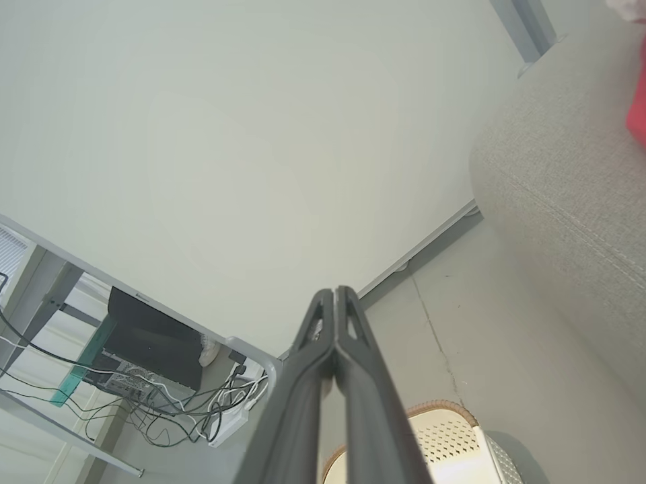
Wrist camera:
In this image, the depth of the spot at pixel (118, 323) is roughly 57.0 inches.
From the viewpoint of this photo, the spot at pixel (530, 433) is 17.9 inches away.
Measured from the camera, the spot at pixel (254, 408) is 41.8 inches away.
